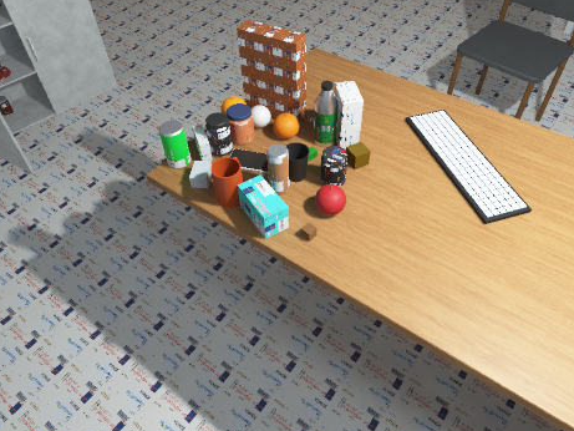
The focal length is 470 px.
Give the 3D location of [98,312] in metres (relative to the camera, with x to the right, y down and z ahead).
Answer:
(-0.768, 0.393, 1.946)

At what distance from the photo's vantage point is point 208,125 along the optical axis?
50.16 inches

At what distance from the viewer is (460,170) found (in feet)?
4.165

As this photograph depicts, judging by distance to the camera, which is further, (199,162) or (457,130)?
(457,130)

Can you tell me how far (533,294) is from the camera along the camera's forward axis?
1.034 metres

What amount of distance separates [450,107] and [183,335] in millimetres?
1280

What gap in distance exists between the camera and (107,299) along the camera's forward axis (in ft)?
6.508

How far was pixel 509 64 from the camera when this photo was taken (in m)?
2.249

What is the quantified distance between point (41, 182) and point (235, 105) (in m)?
1.584

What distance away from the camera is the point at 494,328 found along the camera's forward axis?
0.985 metres

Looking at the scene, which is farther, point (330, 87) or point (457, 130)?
point (457, 130)

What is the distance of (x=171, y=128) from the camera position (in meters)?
1.248

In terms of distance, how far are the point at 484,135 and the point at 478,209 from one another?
0.321m

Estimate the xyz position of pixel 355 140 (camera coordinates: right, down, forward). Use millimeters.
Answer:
(194, -214, 1344)

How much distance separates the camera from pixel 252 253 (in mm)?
2122

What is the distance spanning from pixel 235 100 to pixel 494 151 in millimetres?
761

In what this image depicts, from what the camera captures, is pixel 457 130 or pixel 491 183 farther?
pixel 457 130
